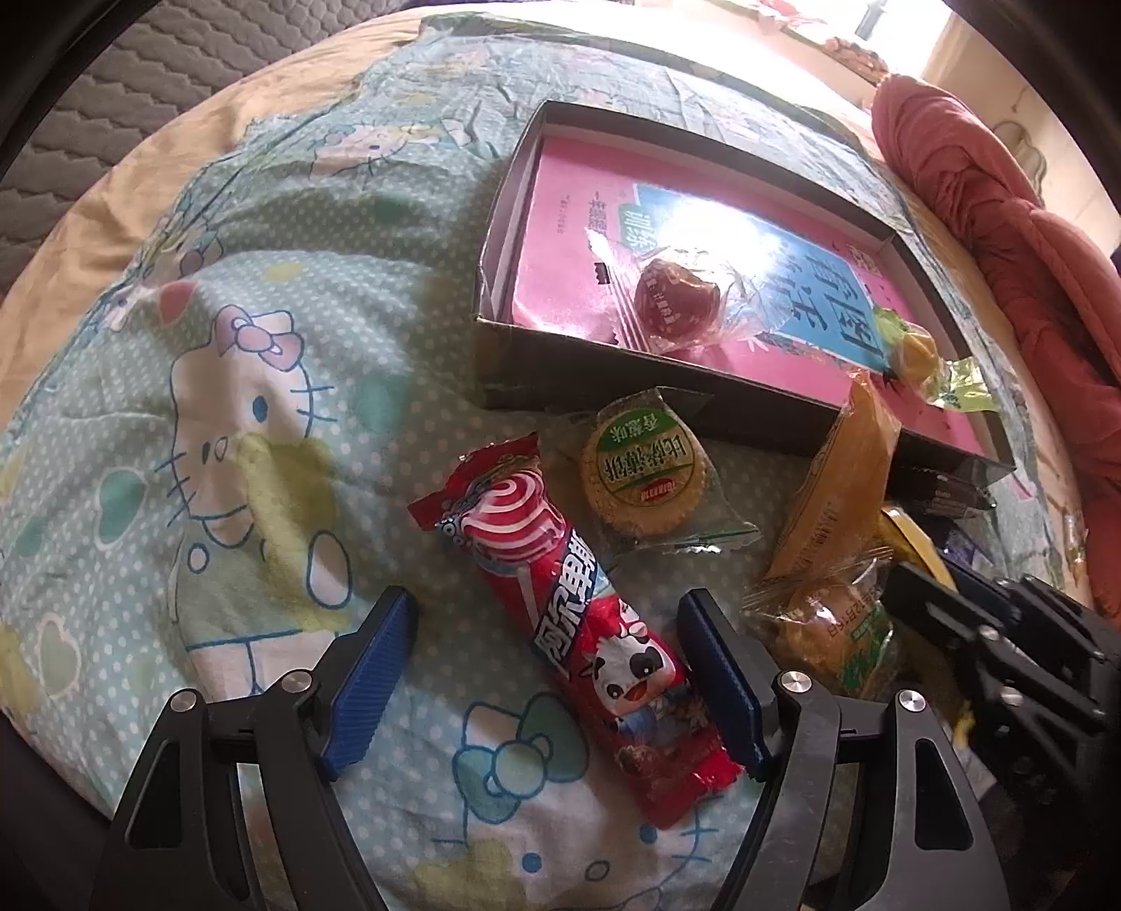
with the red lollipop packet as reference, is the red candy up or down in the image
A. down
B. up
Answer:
B
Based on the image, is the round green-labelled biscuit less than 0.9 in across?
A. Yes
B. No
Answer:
B
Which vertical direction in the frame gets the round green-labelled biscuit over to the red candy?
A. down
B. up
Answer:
B
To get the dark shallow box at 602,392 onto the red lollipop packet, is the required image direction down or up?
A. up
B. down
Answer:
B
